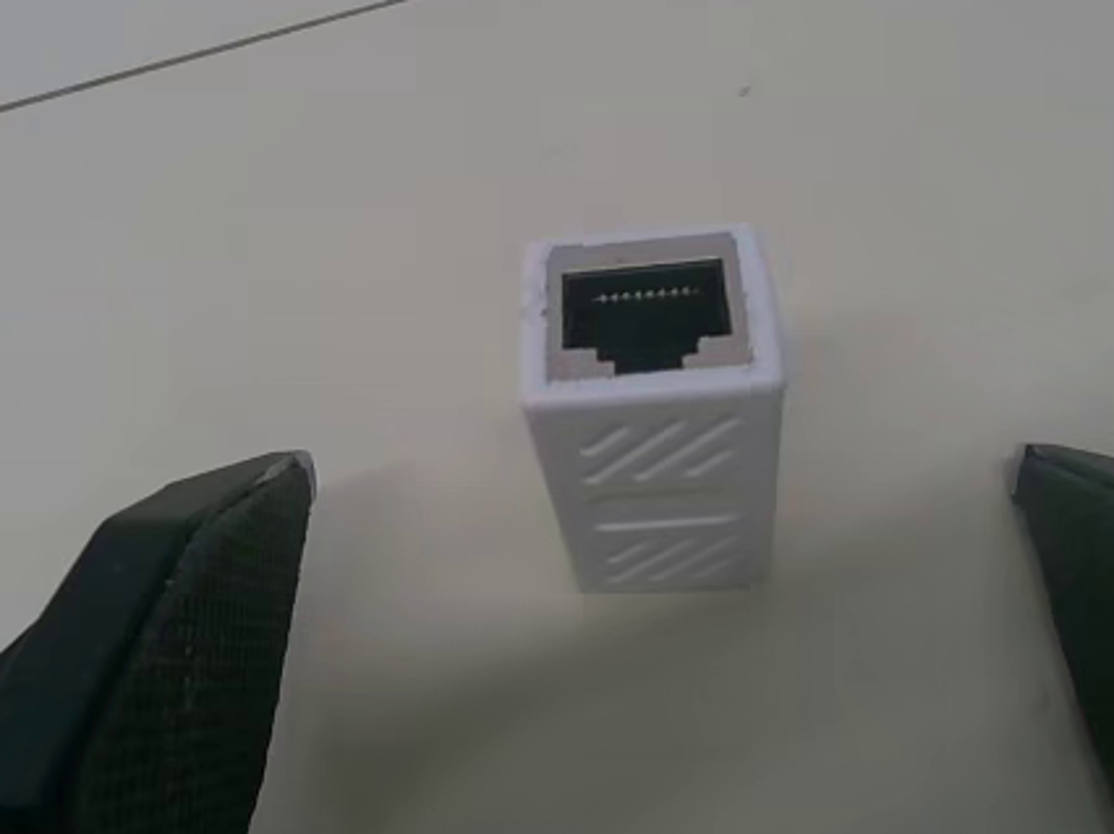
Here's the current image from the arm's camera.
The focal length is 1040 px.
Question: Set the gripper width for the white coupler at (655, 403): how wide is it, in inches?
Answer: 0.8 in.

